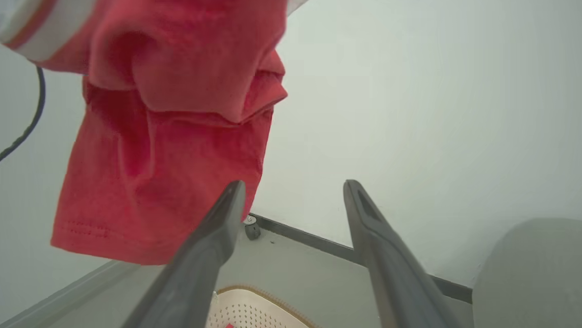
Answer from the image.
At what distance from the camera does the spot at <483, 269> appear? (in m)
~0.478 metres
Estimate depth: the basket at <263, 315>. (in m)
~0.475 metres
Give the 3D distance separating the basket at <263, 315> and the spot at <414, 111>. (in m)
~0.531 metres
